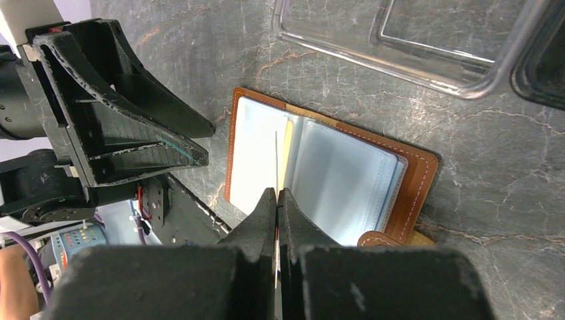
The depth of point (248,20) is 0.215 meters.
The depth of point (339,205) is 0.171 meters.
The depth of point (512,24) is 0.110 meters.
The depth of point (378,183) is 0.150 meters.
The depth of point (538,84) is 0.108 meters.
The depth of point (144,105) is 0.248 meters.
